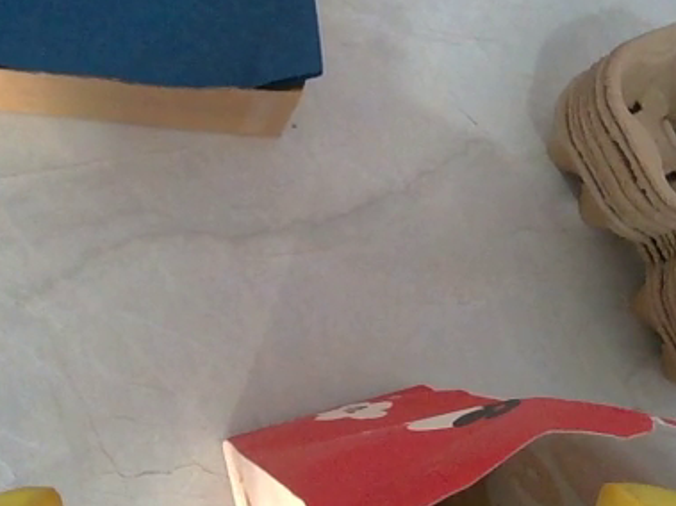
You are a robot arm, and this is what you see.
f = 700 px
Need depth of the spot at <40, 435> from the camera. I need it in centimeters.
That's 32.6 cm.
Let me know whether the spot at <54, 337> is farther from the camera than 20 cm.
Yes
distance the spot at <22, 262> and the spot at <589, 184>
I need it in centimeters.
Roughly 29.9 cm in a straight line.
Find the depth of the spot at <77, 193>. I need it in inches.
Maybe 14.1 in.
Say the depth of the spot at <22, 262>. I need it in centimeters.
The depth is 34.2 cm.
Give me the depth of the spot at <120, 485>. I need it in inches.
About 13.0 in from the camera.
